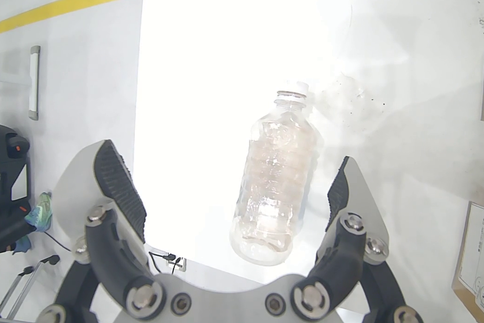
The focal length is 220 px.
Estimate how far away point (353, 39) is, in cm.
22.7
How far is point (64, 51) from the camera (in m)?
1.27
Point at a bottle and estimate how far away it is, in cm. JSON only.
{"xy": [282, 138], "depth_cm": 20.9}
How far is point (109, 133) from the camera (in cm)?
116.1
